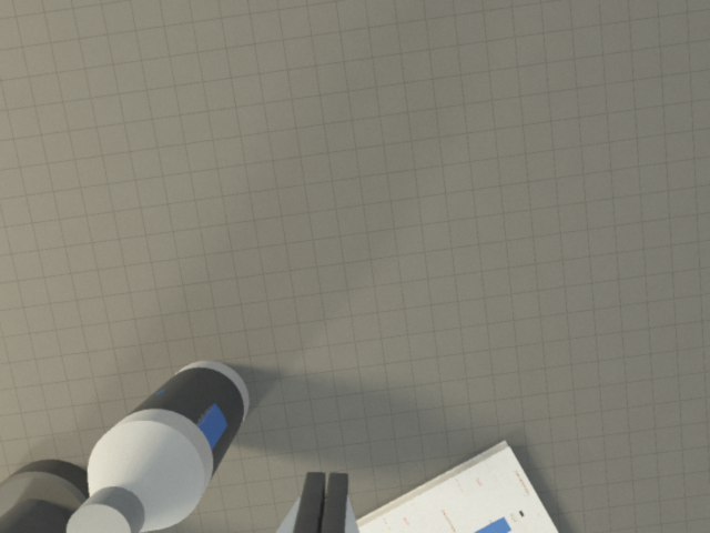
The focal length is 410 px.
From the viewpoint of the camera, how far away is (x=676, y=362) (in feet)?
1.093

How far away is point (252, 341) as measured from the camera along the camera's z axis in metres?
0.330

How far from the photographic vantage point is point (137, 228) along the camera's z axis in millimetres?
320

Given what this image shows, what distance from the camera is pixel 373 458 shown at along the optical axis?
1.119 ft

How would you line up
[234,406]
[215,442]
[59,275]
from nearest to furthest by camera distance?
[215,442], [234,406], [59,275]

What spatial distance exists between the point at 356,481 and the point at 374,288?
164mm

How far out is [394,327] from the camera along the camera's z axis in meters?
0.329

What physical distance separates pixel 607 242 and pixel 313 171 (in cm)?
23.7

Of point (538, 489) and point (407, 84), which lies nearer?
point (407, 84)

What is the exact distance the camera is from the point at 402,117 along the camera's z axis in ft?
1.023

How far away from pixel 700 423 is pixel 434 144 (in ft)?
1.039

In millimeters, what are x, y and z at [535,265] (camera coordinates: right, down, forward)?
(142, 0, 324)

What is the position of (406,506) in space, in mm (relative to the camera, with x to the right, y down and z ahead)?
(42, 196, 335)

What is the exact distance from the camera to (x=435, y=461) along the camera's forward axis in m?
0.342

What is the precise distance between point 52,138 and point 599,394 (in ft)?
1.561

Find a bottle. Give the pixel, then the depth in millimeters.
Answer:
(163,452), 223 millimeters

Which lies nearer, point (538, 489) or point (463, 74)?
point (463, 74)

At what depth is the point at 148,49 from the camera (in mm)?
306
